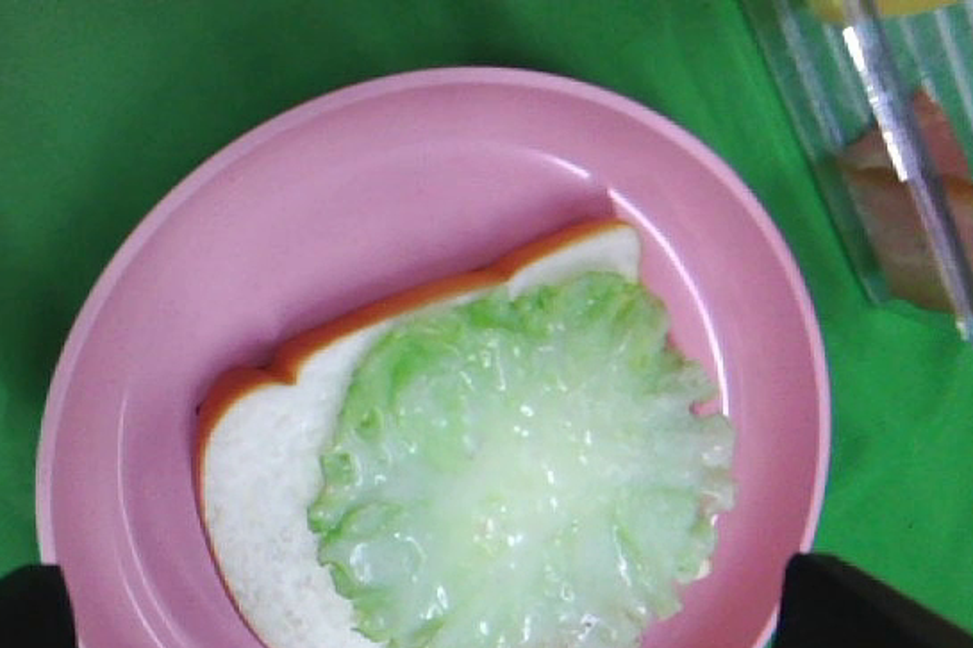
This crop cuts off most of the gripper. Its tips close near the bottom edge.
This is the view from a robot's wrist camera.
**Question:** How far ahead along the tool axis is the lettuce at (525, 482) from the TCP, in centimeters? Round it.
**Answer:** 11 cm.

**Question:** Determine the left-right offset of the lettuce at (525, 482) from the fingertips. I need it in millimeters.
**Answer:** Right 29 mm.

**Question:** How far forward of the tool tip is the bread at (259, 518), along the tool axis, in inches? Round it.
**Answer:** 4 in.

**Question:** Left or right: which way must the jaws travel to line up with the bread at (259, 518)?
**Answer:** Left.

